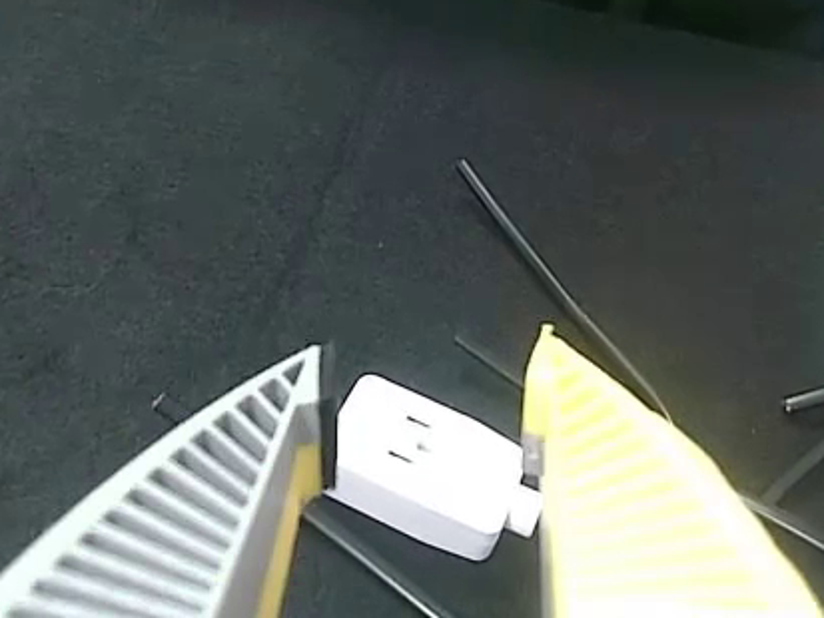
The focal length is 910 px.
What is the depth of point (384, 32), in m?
0.40
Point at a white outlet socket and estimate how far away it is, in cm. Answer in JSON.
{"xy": [415, 469], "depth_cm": 22.5}
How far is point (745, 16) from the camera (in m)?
0.49
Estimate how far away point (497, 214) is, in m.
0.32
